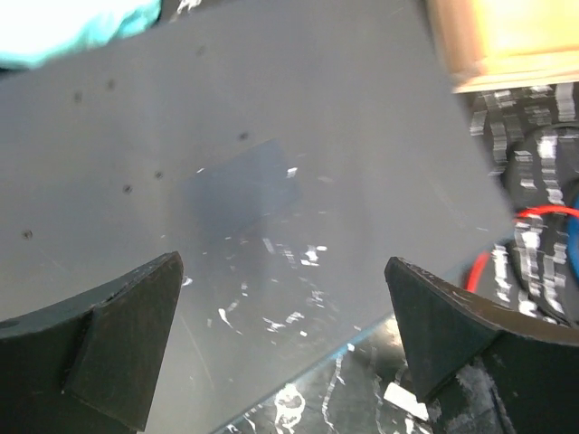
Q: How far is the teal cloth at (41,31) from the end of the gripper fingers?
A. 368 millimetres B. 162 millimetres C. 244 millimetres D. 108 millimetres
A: C
